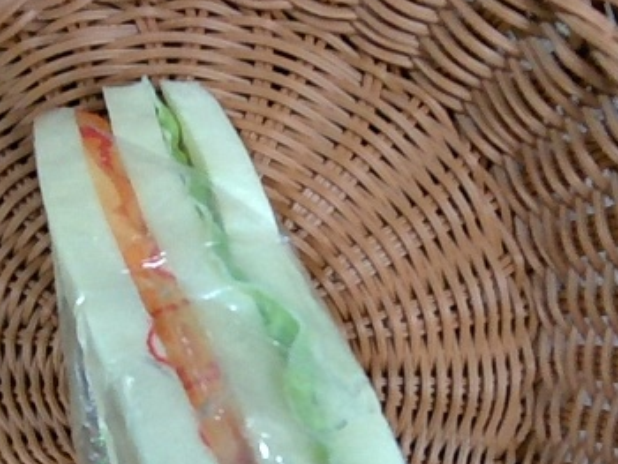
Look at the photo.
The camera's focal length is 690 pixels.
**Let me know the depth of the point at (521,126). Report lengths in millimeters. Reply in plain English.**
From the viewpoint of this photo, the point at (521,126) is 189 mm away.

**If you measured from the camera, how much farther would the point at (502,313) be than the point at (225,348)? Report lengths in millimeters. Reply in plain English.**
The additional distance from the camera to the point at (502,313), beyond the point at (225,348), is 77 mm.

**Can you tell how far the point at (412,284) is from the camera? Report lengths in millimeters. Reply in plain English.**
Relative to the camera, the point at (412,284) sits at a depth of 205 mm.

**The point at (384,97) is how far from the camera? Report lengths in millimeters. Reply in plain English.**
Measured from the camera, the point at (384,97) is 202 mm away.

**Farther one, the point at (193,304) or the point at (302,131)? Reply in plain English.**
Out of the point at (193,304) and the point at (302,131), the one further from the camera is the point at (302,131).

